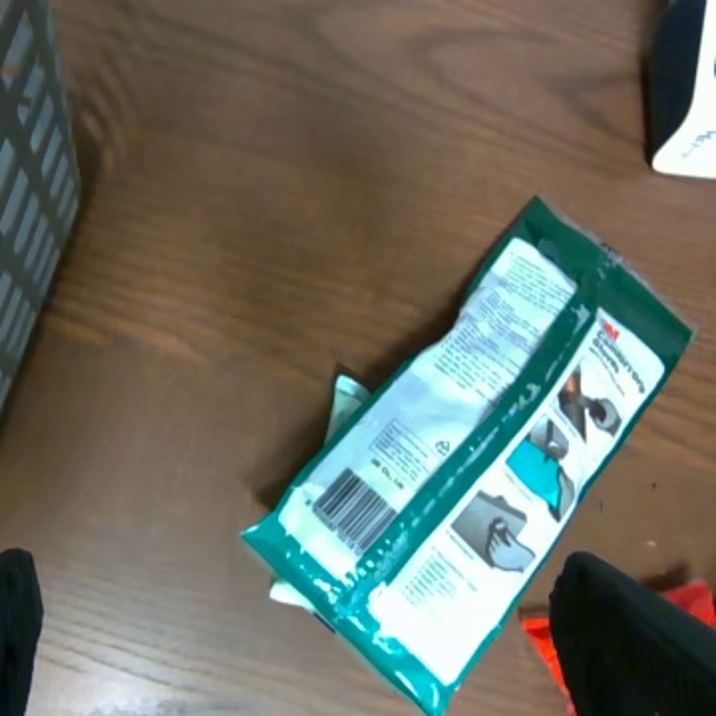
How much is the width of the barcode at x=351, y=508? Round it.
4 centimetres
